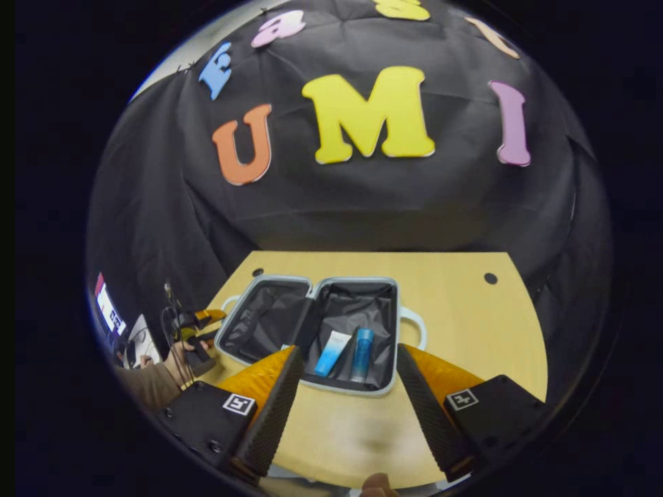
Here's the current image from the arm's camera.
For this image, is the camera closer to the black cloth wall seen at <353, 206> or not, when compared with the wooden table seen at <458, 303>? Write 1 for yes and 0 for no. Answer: 0
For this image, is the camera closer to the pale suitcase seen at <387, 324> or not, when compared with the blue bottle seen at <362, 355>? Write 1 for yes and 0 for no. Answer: 0
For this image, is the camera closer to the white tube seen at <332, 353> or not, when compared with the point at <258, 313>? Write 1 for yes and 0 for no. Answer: 1
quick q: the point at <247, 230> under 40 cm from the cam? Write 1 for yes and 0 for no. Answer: 0
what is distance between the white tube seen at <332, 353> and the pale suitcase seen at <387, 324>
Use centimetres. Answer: In the real scene, the white tube seen at <332, 353> and the pale suitcase seen at <387, 324> are separated by 14.6 cm, point to point.
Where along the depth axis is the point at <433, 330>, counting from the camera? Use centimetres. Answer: In camera coordinates, the point at <433, 330> has a depth of 44.2 cm.
